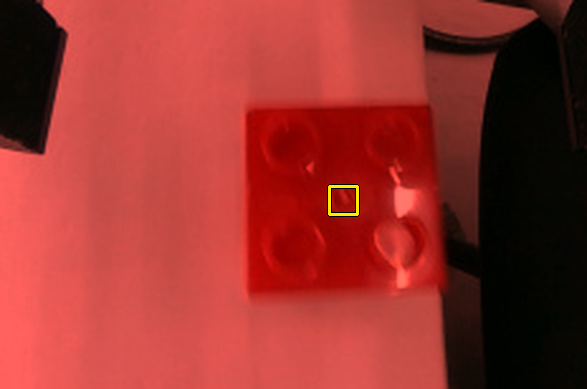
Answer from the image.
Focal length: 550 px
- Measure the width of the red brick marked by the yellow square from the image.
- 31mm
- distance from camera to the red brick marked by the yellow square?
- 88mm
